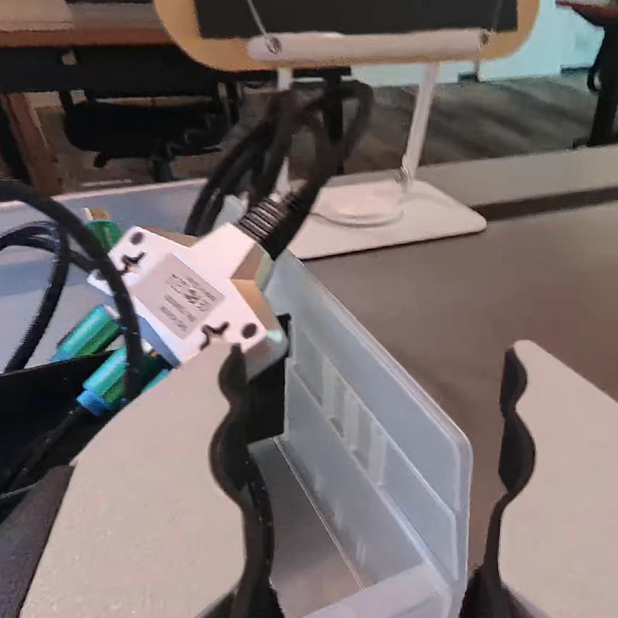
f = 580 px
Q1. depth check: the spot at x=232, y=591 vs the spot at x=248, y=160, which is farther
(A) the spot at x=232, y=591 (B) the spot at x=248, y=160
A1. (B)

Q2. How far away from the viewer does the spot at x=369, y=581 sit?
(A) 0.45 meters (B) 0.24 meters
A2. (B)

Q3. Give me the depth of the spot at x=441, y=341.
(A) 0.27 meters (B) 0.92 meters (C) 0.40 meters (D) 0.61 meters
A3. (C)

Q4. The spot at x=371, y=253 is less than 1 meter from camera, true?
(A) No (B) Yes
A4. (B)

Q5. I'd like the distance from the camera to the spot at x=558, y=442.
(A) 0.04 meters (B) 0.09 meters
A5. (B)

